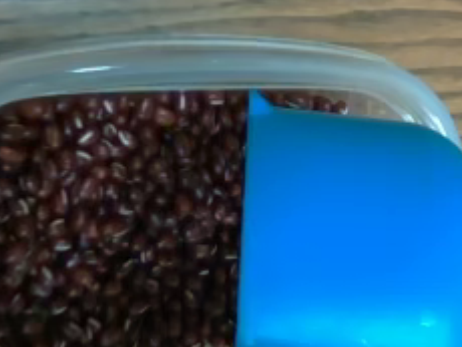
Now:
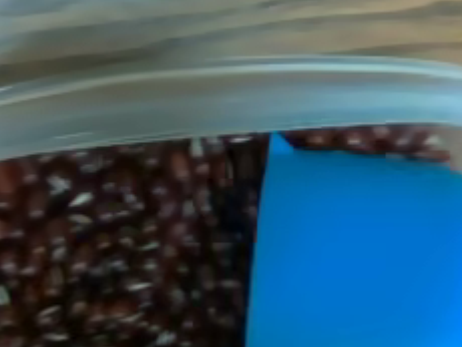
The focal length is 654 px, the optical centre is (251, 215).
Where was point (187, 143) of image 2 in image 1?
[168, 102]
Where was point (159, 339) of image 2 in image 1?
[140, 257]
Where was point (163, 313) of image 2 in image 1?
[143, 235]
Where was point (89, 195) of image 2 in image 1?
[93, 135]
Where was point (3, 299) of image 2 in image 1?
[24, 210]
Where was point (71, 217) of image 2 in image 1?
[77, 152]
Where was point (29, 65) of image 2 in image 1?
[39, 40]
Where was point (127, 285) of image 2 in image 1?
[117, 210]
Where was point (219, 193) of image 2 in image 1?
[192, 140]
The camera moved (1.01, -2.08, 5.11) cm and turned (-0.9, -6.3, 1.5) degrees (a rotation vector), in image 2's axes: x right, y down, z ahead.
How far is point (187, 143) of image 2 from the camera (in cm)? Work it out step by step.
In image 1: (168, 102)
Lens distortion: small
Without the rotation = (168, 102) rotated by (0.9, 6.3, -1.5) degrees = (237, 94)
Parallax in x = 237 - 187 = 50 px
Pixels from centre = 237 - 251 = -14 px
Depth = (focal length * move right - pixels from centre * move ahead) / parallax = (654 * 1.01 - (-14) * 5.11) / 50 = (660.54 - (-71.54)) / 50 = 732.08 / 50 = 14.6 cm
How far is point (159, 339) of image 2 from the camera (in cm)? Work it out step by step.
In image 1: (140, 257)
Lens distortion: small
Without the rotation = (140, 257) rotated by (0.9, 6.3, -1.5) degrees = (214, 248)
Parallax in y = 248 - 339 = -91 px
Pixels from centre = 248 - 215 = 33 px
Depth = (focal length * move down - pixels from centre * move ahead) / parallax = (654 * (-2.08) - 33 * 5.11) / (-91) = (-1360.32 - 168.63) / (-91) = -1528.95 / (-91) = 16.8 cm
